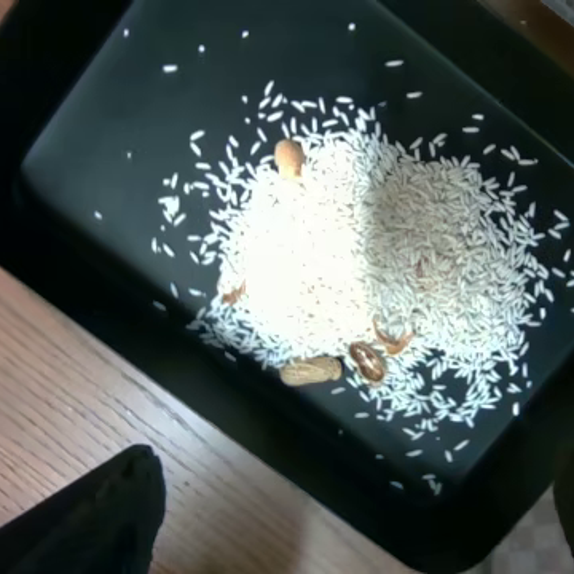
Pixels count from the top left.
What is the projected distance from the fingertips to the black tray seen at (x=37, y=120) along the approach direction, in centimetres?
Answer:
16.0 cm
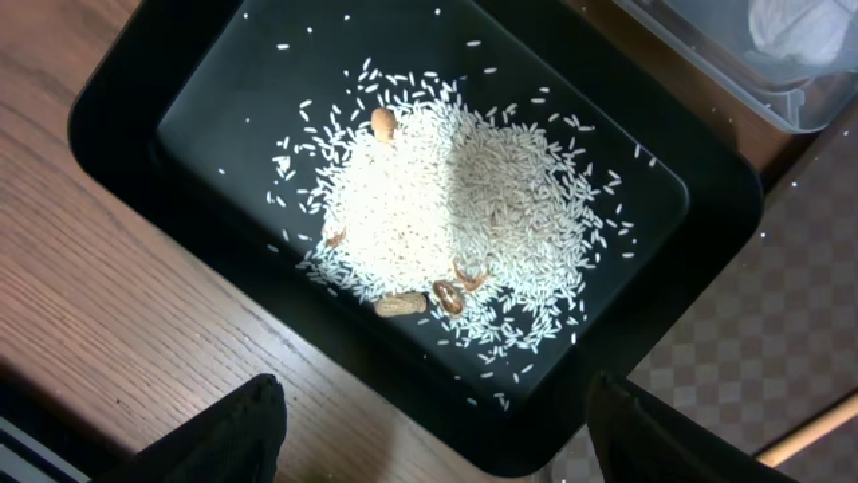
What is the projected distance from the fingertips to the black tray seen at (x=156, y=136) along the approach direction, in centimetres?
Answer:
15.7 cm
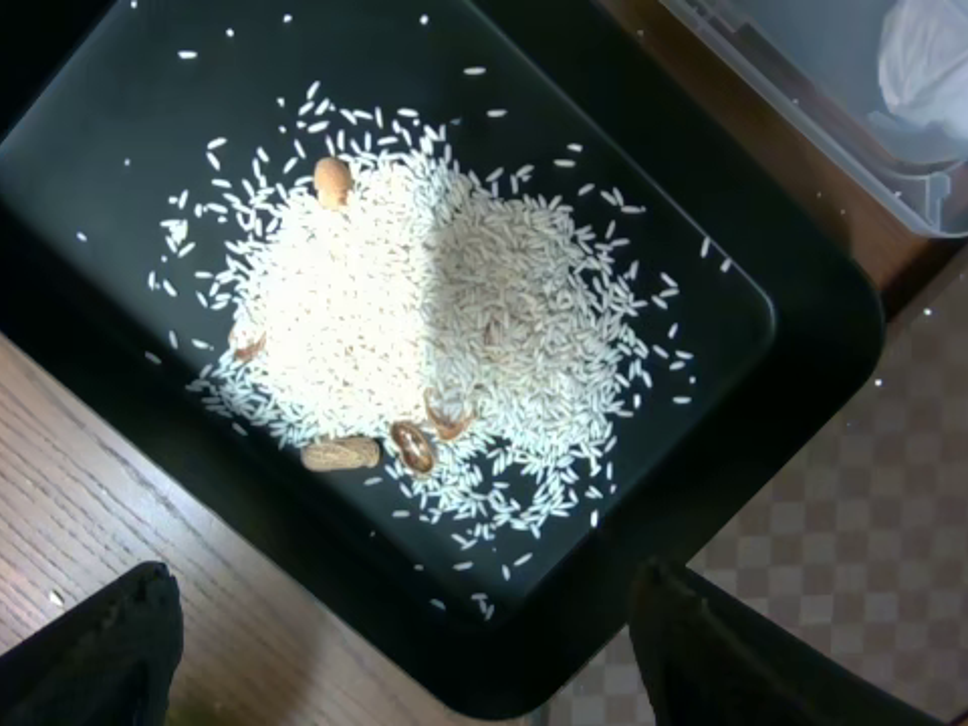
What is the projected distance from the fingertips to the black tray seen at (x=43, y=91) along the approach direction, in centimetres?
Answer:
16.7 cm
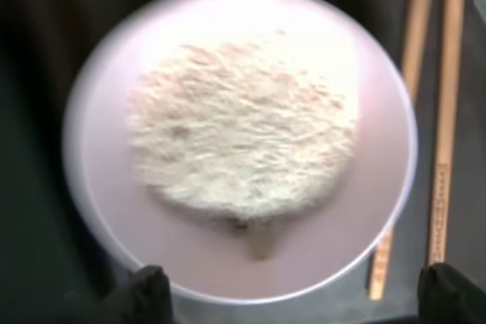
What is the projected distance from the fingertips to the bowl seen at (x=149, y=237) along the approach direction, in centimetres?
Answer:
8.3 cm
